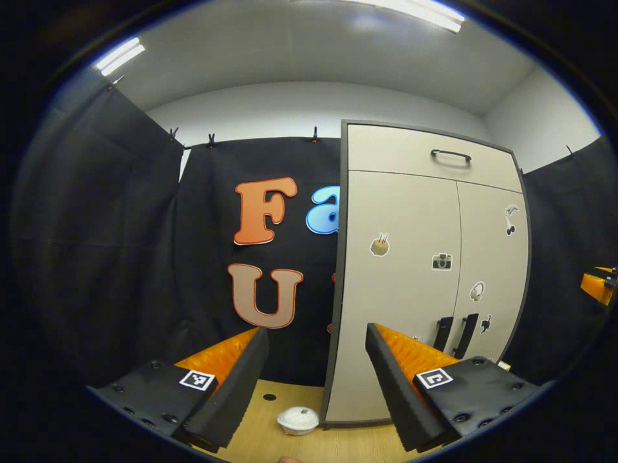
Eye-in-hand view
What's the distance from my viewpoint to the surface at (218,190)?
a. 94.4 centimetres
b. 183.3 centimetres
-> a
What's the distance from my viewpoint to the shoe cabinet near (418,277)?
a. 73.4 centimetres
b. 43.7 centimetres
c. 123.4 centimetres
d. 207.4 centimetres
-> b
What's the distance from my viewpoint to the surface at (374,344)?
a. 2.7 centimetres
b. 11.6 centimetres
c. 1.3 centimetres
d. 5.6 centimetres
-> b
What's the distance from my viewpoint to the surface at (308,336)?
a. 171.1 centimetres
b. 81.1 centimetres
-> b
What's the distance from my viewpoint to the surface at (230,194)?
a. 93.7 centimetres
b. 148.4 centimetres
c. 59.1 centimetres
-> a
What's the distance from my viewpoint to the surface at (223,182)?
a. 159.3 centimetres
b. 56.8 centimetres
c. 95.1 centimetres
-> c
